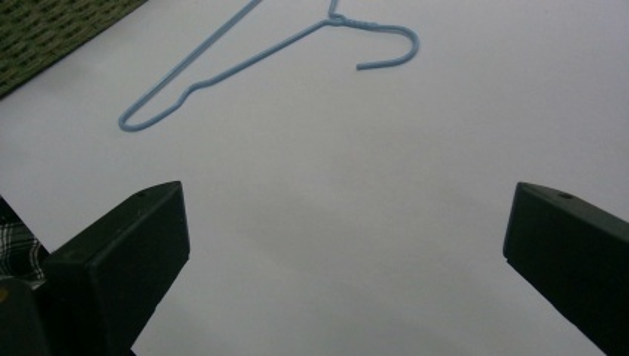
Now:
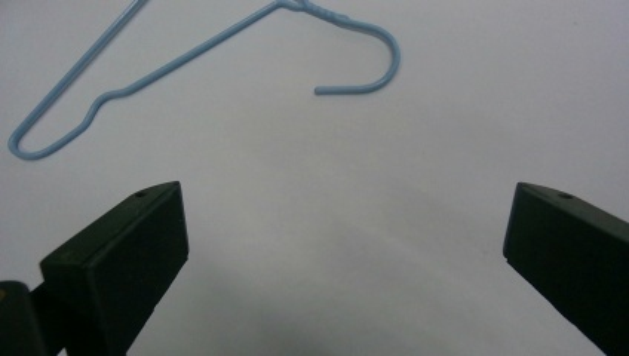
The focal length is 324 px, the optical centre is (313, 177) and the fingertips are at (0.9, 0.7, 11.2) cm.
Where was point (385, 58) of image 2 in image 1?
[407, 45]
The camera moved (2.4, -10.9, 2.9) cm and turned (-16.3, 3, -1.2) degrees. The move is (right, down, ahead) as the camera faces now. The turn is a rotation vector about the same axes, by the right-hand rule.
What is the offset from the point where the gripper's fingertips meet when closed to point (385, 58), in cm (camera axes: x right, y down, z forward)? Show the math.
In image 1: (407, 45)
Lens distortion: small
Corrected for the turn = (407, 45) rotated by (16.3, -3, 1.2) degrees = (408, -75)
Shift in y = -75 - 58 = -133 px
Pixels from centre = -75 - 177 = -252 px
Depth = (focal length * move down - pixels from centre * move ahead) / shift = (324 * (-10.9) - (-252) * 2.9) / (-133) = (-3531.6 - (-730.8)) / (-133) = -2800.8 / (-133) = 21.1 cm
Right of the camera = (x - centre x) * depth / focal length = (385 - 313) * 21.1 / 324 = 4.7 cm
Down from the camera = (y - centre y) * depth / focal length = (58 - 177) * 21.1 / 324 = -7.7 cm
Offset = (right, down, depth) - fingertips = (4.7, -7.7, 21.1) - (0.9, 0.7, 11.2) = (3.8, -8.4, 9.9) cm
Between the fingers? no
